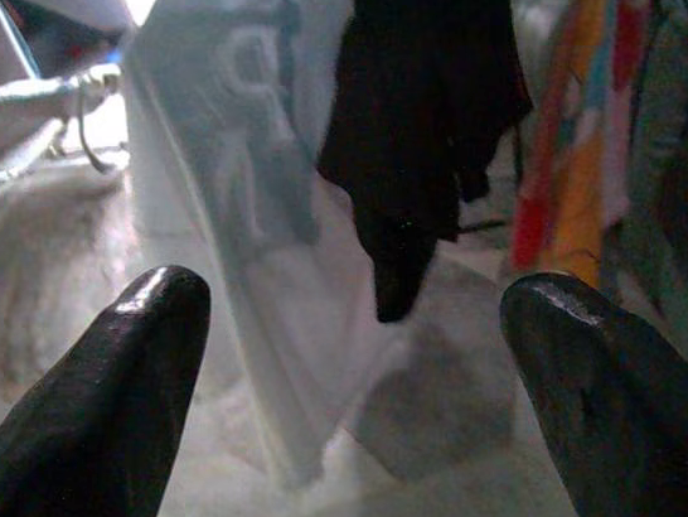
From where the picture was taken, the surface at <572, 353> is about 7.6 cm away.
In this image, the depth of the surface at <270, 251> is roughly 59.4 cm.
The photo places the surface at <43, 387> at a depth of 6.3 cm.
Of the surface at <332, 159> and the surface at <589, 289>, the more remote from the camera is the surface at <332, 159>.
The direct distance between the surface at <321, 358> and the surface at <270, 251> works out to 19.7 cm.
